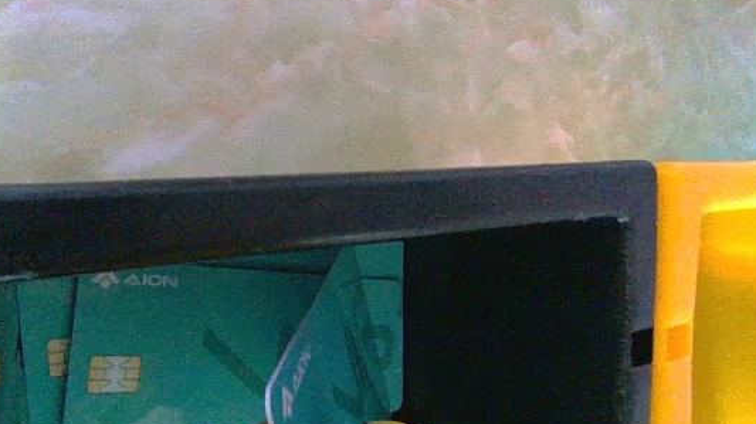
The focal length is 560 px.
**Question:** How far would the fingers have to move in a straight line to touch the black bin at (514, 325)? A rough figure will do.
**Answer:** About 5 centimeters straight-line.

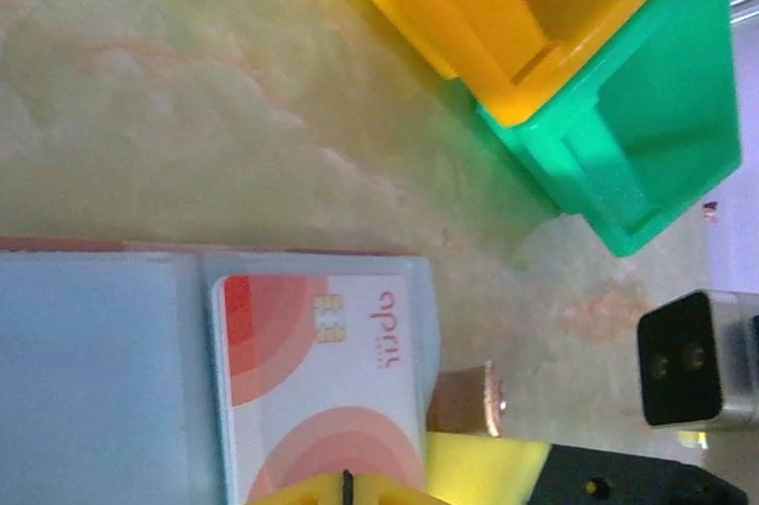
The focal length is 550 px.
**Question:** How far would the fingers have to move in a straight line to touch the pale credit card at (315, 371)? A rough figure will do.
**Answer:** About 3 centimeters straight-line.

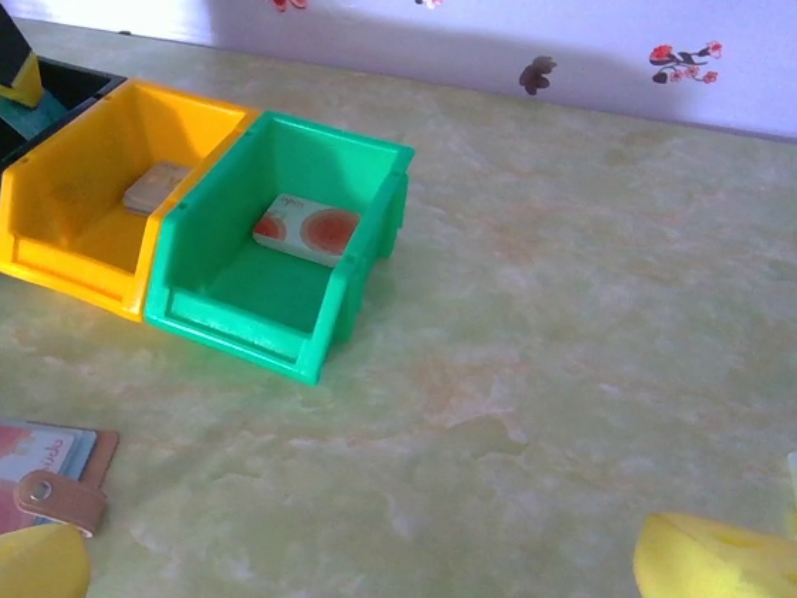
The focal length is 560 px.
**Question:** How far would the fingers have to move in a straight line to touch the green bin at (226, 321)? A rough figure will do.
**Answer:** About 26 centimeters straight-line.

